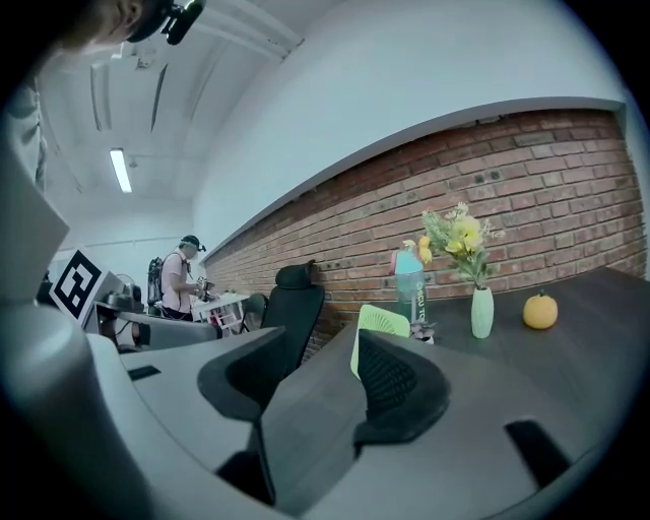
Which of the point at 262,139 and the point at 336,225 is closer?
the point at 336,225

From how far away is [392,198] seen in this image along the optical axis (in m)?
0.630

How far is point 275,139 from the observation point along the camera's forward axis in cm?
85.8

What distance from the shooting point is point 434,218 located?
0.335 meters

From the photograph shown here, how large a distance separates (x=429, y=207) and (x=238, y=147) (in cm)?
169.0

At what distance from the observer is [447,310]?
0.445 meters

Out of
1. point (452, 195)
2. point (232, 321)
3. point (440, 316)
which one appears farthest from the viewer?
point (232, 321)

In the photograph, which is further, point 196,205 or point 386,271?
point 196,205

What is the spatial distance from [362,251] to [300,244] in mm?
444

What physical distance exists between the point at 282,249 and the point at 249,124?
1224 mm

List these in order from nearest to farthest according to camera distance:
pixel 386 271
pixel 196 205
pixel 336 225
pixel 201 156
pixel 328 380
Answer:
pixel 328 380, pixel 386 271, pixel 336 225, pixel 201 156, pixel 196 205

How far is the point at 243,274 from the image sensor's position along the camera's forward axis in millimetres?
1672

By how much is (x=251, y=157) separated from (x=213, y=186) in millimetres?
1159

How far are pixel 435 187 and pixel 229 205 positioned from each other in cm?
171.2

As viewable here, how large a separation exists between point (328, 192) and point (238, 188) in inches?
37.45

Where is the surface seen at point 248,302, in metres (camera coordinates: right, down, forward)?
(-0.803, 0.484, 1.498)

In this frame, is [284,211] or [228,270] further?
[228,270]

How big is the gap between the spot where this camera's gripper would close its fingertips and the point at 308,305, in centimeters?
66.0

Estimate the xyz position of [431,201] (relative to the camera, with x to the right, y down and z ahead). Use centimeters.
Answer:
(43.9, -22.6, 53.4)

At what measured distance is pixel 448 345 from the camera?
0.943ft

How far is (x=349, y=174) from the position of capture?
736 millimetres

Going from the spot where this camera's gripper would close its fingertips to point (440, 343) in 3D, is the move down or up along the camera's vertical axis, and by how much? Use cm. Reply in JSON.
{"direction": "down", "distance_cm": 17.1}

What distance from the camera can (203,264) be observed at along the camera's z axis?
3.192 meters

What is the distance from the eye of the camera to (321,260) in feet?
3.017

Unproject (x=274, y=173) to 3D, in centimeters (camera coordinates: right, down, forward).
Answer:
(-31.7, -53.9, 89.3)

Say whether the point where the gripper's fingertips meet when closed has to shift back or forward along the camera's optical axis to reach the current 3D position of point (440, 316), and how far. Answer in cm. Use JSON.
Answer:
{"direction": "forward", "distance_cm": 32.1}

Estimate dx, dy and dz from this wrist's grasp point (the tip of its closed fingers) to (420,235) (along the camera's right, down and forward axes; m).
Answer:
(0.413, -0.143, 0.471)
